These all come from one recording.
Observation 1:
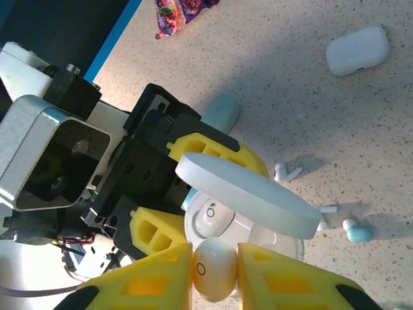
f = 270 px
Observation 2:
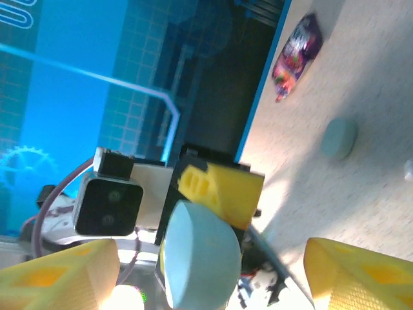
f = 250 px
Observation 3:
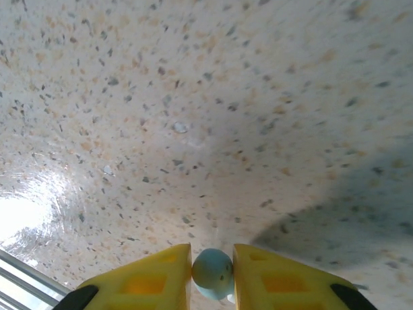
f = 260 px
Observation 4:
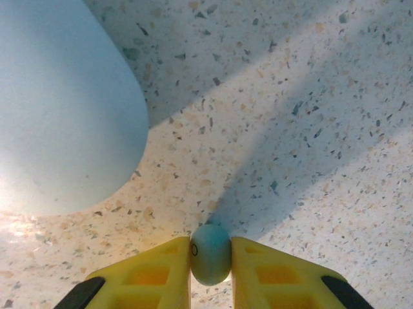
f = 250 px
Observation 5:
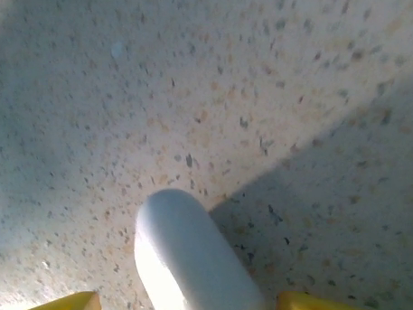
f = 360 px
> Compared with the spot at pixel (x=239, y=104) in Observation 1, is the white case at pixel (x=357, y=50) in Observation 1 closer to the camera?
Yep.
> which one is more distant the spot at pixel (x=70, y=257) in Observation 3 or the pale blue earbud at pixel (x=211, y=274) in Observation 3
The spot at pixel (x=70, y=257) in Observation 3.
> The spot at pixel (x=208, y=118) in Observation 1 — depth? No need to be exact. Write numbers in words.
Fourteen inches.
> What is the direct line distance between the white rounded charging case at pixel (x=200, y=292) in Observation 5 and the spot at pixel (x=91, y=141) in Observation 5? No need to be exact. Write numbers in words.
Four inches.
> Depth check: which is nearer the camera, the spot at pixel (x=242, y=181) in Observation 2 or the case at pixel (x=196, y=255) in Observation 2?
The case at pixel (x=196, y=255) in Observation 2.
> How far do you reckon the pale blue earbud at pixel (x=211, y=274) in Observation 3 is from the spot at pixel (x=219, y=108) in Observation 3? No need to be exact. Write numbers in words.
Two inches.
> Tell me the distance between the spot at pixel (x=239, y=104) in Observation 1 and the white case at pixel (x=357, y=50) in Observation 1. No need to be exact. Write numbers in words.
Six inches.
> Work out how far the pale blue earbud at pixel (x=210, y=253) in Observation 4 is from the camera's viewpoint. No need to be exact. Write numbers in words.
Three inches.
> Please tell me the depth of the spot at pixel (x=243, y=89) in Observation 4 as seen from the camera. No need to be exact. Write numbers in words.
Three inches.
